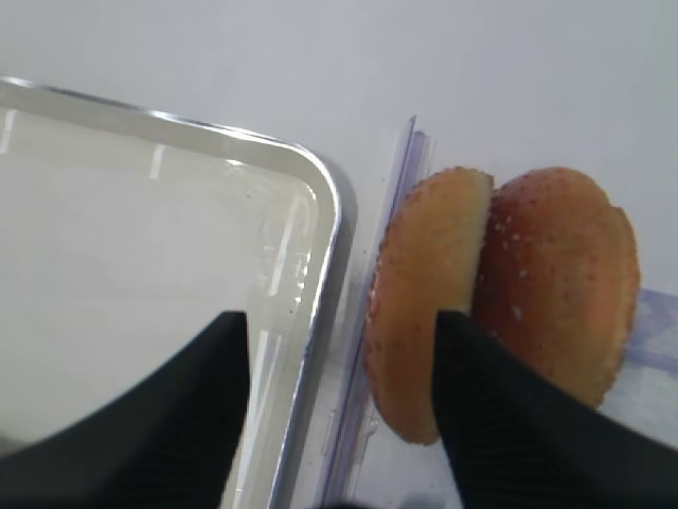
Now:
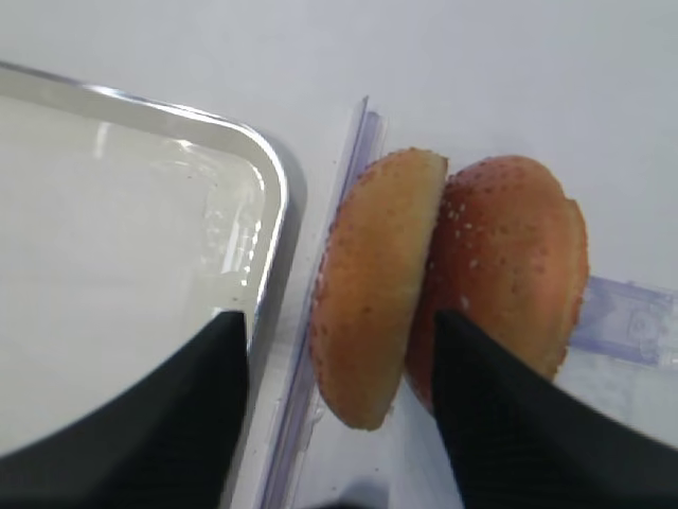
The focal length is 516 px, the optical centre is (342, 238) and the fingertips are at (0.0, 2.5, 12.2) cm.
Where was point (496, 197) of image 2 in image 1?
[541, 208]
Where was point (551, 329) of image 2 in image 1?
[606, 335]
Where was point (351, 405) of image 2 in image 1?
[406, 420]
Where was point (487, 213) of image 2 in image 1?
[534, 224]
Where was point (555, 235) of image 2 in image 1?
[603, 243]
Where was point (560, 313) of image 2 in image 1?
[614, 319]
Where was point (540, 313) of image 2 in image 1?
[594, 319]
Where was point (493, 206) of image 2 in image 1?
[539, 216]
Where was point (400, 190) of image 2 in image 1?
[447, 210]
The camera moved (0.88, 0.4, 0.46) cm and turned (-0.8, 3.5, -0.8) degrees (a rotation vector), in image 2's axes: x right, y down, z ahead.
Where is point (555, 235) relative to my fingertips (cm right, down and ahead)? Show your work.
Same point in image 1: (603, 243)
Lens distortion: small
With the camera's turn undone = (603, 243) rotated by (0.8, -3.5, 0.8) degrees = (564, 239)
Parallax in x = 564 - 555 = 9 px, too small to triangulate
Depth ≈ 14.3 cm
Right of the camera = (x - centre x) · depth / focal length = (555 - 342) · 14.3 / 516 = 5.9 cm
Down from the camera = (y - centre y) · depth / focal length = (235 - 238) · 14.3 / 516 = -0.1 cm
From the fingertips = (right, down, depth) - fingertips = (5.9, -0.1, 14.3) - (0.0, 2.5, 12.2) = (5.9, -2.6, 2.1) cm
Would closing now pinch that exact spot? no
